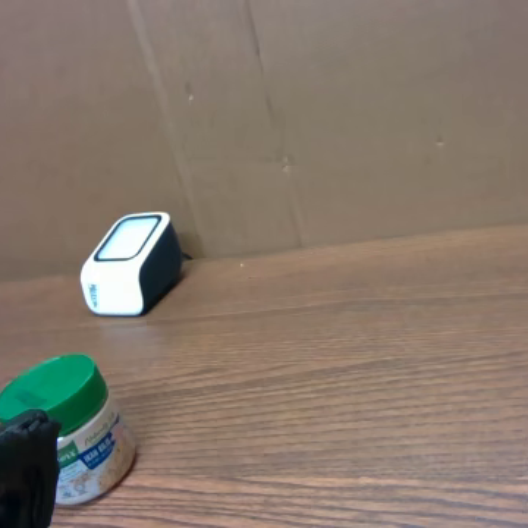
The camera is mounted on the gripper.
Q1. In a left-right mirrored copy of this photo, which side shows the jar, left or right?
A1. Right.

Q2. If I push the jar from its right side, will it move away from the centre or toward the centre of the photo?
A2. Away from the centre.

